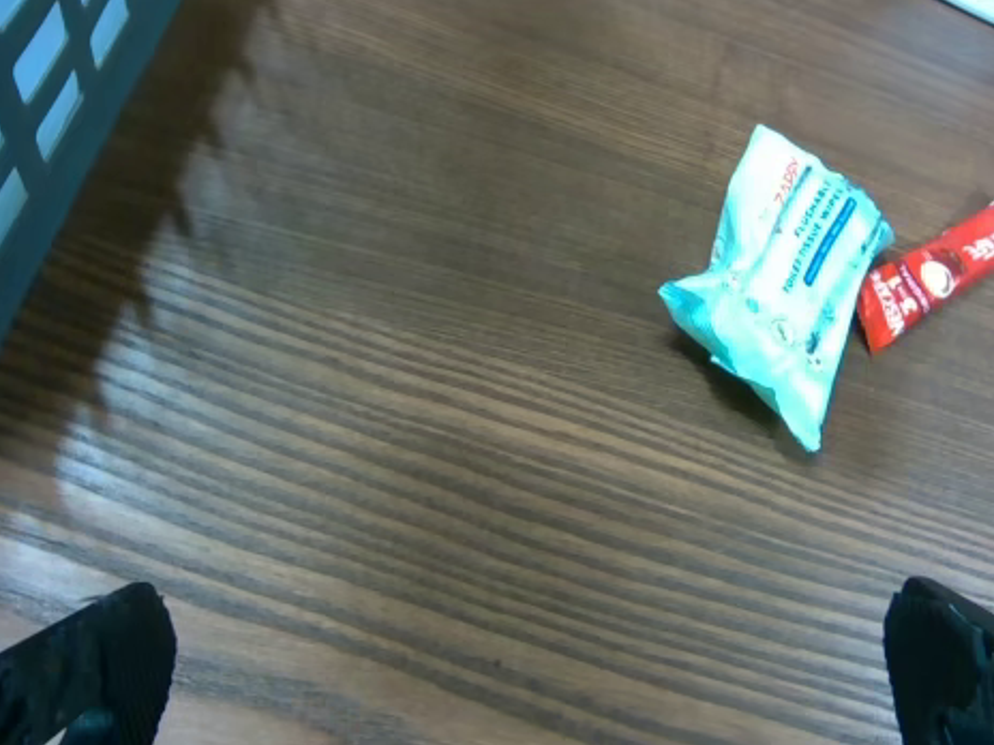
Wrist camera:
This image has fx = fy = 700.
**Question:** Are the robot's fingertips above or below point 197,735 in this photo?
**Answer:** Above.

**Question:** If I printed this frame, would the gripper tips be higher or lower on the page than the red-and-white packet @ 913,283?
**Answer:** Lower.

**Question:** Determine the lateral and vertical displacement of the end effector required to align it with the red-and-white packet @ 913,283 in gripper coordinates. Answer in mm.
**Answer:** 171 mm right; 28 mm down.

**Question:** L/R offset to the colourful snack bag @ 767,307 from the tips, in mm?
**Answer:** 88 mm right.

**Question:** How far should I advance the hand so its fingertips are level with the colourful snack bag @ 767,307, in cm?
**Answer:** About 17.2 cm.

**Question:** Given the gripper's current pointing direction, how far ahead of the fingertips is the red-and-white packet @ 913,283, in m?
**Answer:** About 0.226 m.

